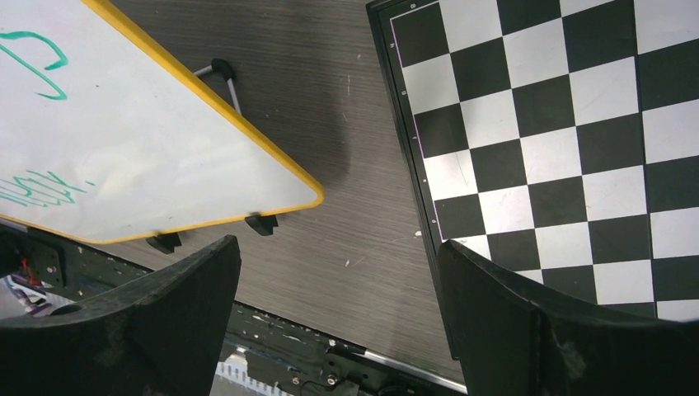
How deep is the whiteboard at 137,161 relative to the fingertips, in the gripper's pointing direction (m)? Approx. 0.107 meters
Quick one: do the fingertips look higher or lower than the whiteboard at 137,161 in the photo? Lower
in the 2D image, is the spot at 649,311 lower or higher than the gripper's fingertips Lower
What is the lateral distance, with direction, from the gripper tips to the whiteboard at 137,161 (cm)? Left: 14.8 centimeters
